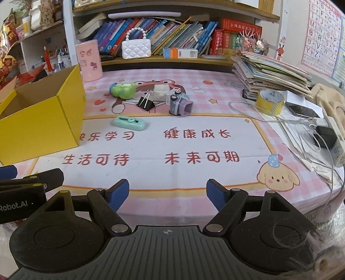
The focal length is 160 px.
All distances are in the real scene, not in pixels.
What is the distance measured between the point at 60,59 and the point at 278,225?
3.169 feet

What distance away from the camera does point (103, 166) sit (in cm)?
25.7

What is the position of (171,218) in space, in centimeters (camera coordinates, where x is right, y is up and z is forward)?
(0.6, -9.9, 19.7)

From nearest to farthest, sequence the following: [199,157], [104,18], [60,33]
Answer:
[199,157]
[104,18]
[60,33]

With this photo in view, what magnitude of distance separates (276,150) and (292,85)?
300 millimetres

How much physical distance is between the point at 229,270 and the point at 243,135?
1.054 ft

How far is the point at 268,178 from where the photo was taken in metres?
0.23

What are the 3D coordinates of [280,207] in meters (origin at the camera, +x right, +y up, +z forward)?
(0.062, -0.035, 0.067)

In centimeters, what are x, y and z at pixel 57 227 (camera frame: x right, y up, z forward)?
(-4.5, -3.5, 4.8)

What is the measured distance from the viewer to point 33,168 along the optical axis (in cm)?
24.4

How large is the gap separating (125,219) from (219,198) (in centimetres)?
14.4

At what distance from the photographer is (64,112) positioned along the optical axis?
234 mm

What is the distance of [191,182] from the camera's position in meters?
0.24

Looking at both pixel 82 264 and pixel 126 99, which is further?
pixel 126 99

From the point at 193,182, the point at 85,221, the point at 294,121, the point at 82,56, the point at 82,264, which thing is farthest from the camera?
the point at 82,56

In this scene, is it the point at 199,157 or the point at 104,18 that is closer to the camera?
the point at 199,157

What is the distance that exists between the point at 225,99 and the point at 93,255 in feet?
1.51

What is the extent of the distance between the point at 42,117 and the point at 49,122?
0.02 meters

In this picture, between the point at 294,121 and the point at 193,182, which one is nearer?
the point at 193,182

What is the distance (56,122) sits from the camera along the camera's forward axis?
236 millimetres

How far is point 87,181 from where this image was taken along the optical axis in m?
0.23

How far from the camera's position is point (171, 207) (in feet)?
0.68

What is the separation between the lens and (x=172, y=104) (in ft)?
1.11
